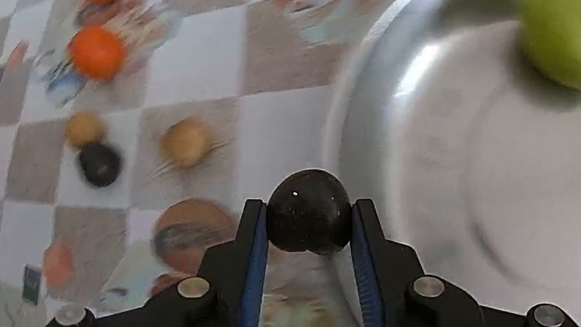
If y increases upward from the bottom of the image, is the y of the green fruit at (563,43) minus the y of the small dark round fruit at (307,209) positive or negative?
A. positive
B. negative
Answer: A. positive
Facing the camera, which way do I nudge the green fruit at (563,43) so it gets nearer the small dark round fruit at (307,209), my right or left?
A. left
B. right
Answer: B. right
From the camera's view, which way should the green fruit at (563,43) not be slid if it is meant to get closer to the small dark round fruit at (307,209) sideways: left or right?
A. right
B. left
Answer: A. right
